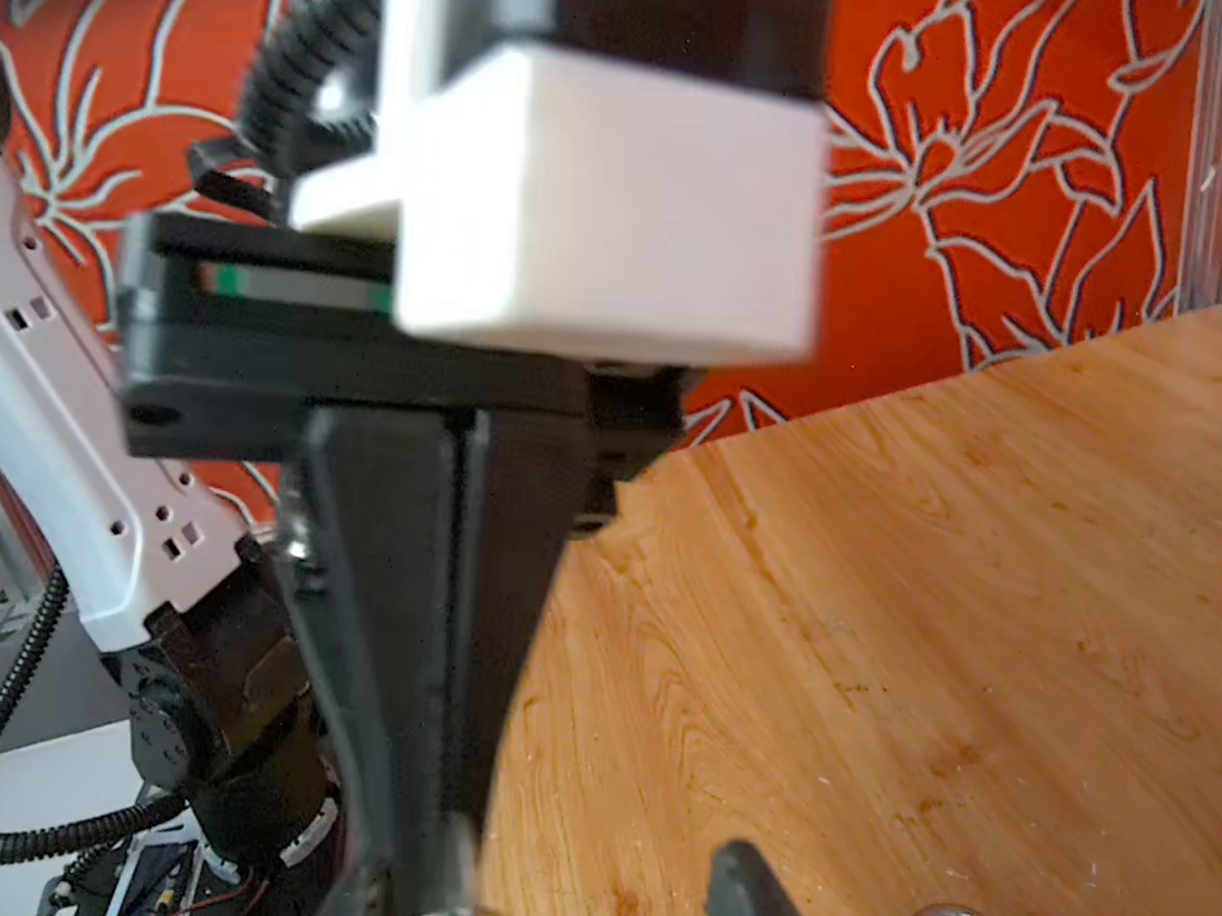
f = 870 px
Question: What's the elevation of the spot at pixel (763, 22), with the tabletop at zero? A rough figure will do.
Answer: Roughly 14 inches.

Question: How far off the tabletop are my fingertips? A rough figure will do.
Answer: Roughly 11 inches.

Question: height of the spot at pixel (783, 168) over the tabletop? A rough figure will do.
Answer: Roughly 13 inches.

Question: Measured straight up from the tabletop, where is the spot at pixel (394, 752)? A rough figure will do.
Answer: Roughly 10 inches.

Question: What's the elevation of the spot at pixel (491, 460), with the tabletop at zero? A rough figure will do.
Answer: Roughly 11 inches.

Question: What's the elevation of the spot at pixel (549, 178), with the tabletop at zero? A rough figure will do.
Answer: Roughly 13 inches.

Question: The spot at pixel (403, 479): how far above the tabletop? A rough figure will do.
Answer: Roughly 11 inches.

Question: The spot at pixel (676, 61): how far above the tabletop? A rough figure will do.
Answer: Roughly 14 inches.

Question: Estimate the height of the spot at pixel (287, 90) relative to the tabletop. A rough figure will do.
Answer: Roughly 14 inches.

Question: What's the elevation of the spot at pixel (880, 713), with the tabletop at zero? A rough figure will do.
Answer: Roughly 0 inches.

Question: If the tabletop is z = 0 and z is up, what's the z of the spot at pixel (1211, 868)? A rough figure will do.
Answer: Roughly 0 inches.

